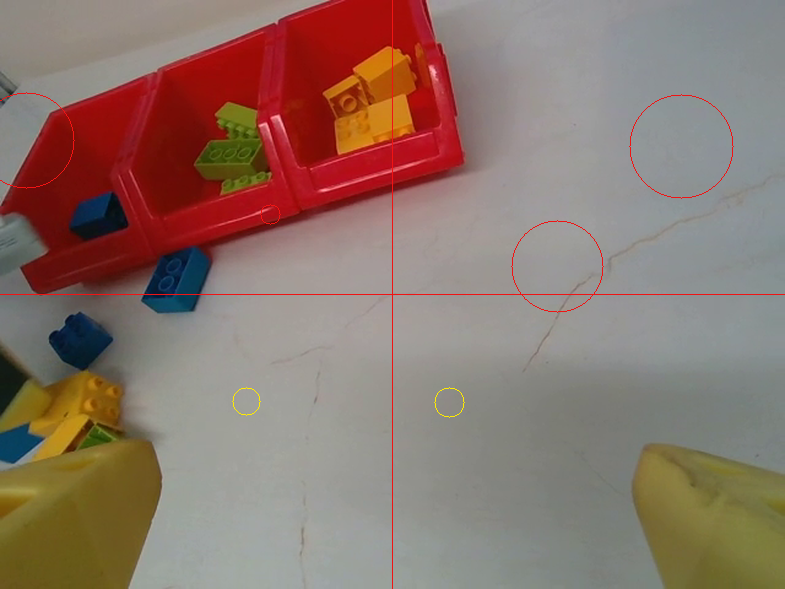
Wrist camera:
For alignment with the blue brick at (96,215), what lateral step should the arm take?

Maybe 26.1 centimetres left.

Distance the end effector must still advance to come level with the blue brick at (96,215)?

Still 33.1 centimetres.

